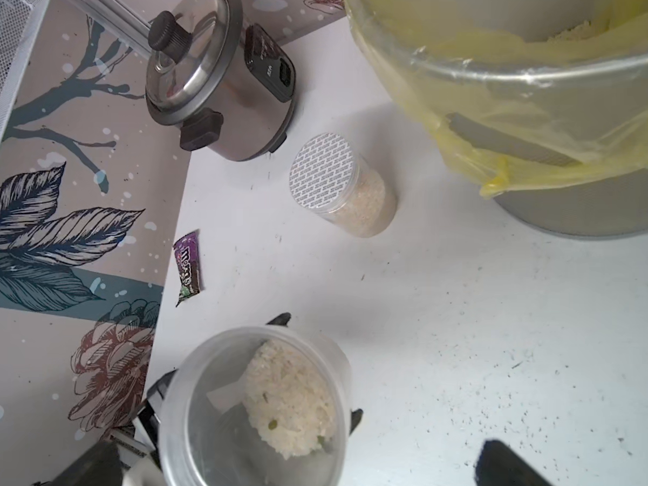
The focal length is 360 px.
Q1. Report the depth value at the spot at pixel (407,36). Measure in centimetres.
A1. 18.3

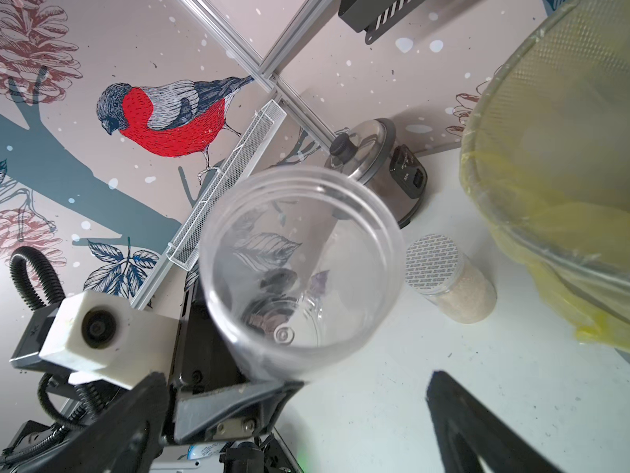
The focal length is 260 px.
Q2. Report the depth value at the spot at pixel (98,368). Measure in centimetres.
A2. 13.2

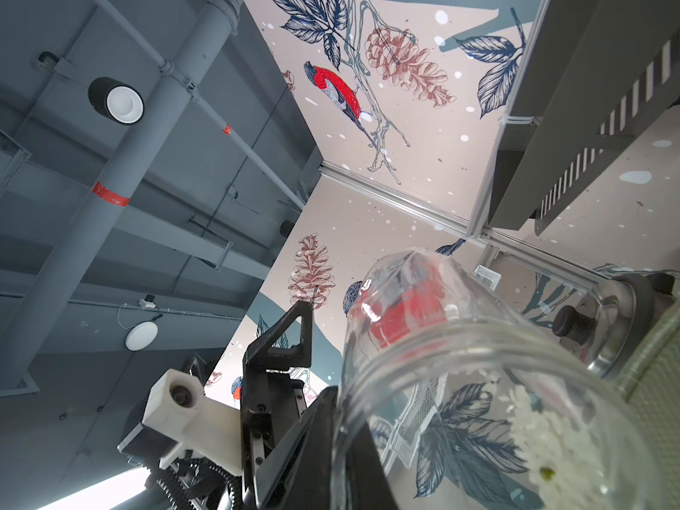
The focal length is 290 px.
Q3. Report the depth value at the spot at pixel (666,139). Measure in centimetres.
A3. 34.7

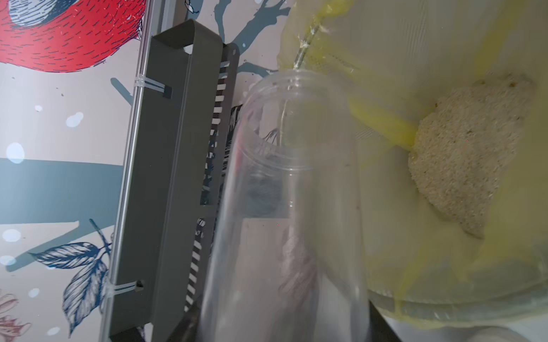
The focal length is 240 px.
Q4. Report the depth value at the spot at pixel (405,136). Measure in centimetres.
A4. 35.9

